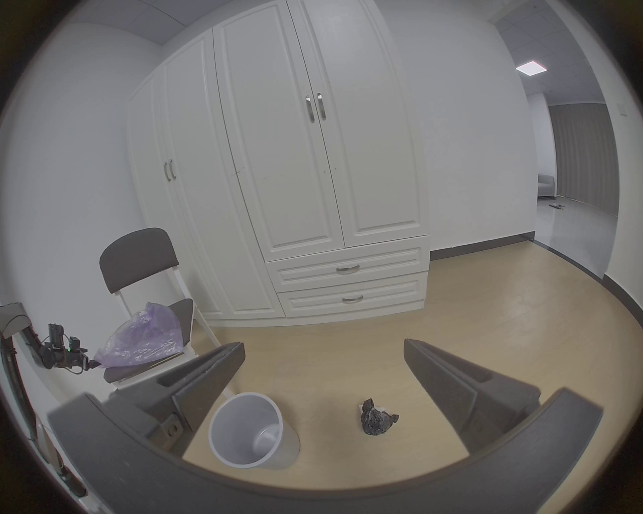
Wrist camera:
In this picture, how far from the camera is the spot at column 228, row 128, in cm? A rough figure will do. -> 59 centimeters.
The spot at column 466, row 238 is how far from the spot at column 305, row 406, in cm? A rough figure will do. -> 165 centimeters.
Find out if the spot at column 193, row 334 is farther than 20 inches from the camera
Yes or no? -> Yes.
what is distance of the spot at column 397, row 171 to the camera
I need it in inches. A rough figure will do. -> 25 inches.
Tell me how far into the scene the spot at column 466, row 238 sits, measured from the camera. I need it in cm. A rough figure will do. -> 122 centimeters.
